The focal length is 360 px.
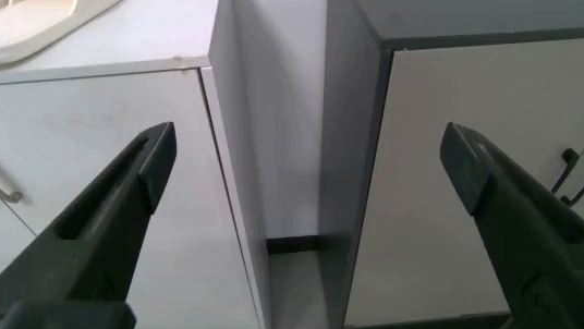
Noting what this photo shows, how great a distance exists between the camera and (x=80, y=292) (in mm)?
66

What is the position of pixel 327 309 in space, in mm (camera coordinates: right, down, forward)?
(95, 391, 969)

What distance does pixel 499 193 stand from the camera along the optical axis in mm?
94

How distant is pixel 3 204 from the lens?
490 mm

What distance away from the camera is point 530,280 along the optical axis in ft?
0.266

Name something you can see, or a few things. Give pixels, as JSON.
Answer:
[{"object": "white slippers", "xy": [22, 2]}]

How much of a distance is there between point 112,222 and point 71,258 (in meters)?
0.012

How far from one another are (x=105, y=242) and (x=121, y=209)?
0.011 meters

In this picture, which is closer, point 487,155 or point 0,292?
point 0,292

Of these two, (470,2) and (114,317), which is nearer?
(114,317)

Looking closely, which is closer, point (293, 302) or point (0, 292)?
point (0, 292)

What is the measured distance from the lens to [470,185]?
4.22 inches

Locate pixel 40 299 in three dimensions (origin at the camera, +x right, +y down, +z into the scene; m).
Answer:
(-0.043, 0.023, 0.060)

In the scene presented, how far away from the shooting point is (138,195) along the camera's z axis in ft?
0.316

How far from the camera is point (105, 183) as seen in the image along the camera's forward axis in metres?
0.090

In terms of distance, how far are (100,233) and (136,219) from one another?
19 mm

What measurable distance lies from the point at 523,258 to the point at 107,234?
0.309ft

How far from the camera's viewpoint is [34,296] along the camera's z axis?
0.199 ft
